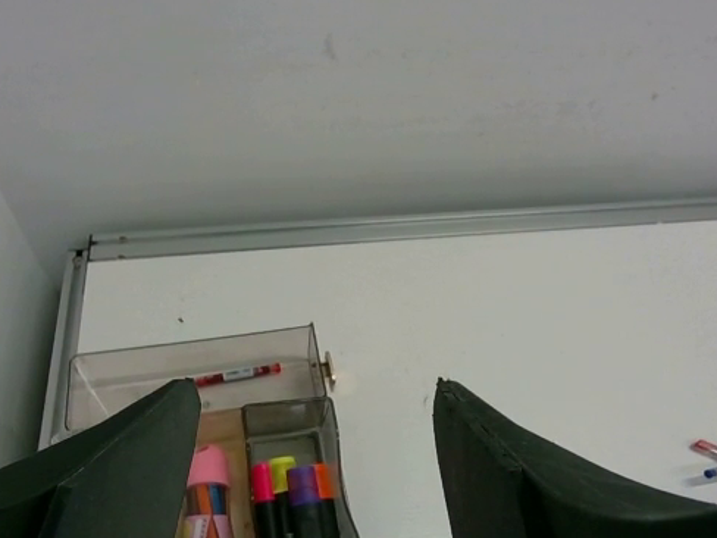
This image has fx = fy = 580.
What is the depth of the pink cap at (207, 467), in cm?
49.9
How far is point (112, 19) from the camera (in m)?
0.527
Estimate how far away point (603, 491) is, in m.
0.075
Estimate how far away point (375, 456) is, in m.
0.549
